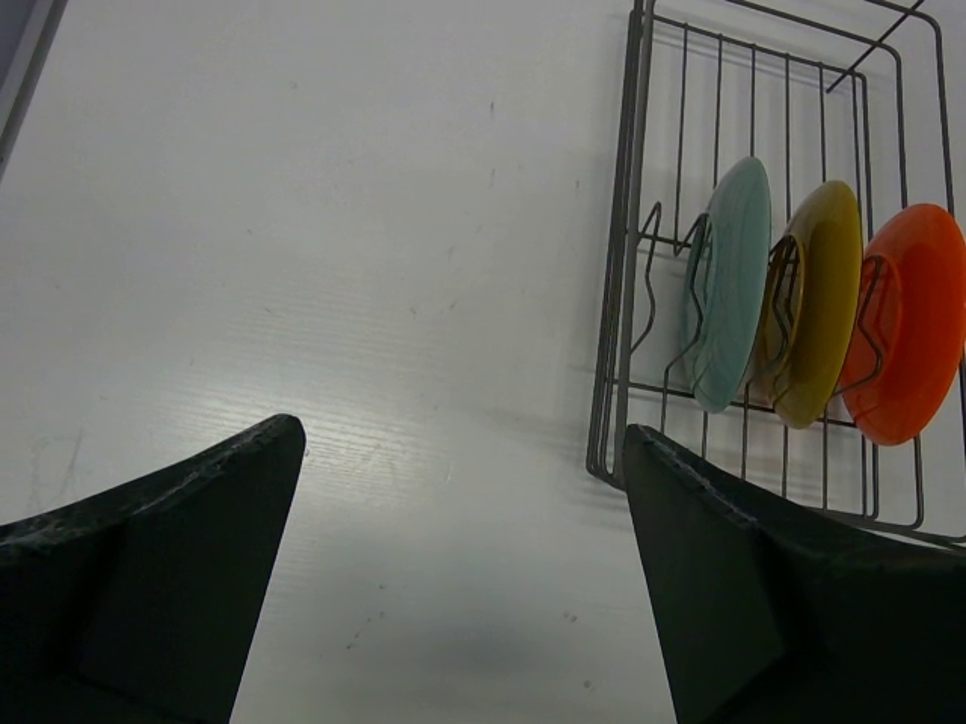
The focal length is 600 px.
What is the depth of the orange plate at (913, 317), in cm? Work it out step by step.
Real span ≈ 14.1 cm
Edges: (893, 444), (929, 205)
Apparent span = √((929 − 893)² + (444 − 205)²) = 242 px
Distance from the camera = focal length × real span ÷ apparent span = 600 × 14.1 ÷ 242 = 35.0 cm
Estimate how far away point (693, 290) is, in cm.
38.2
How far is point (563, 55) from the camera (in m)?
0.461
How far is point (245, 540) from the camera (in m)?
0.117
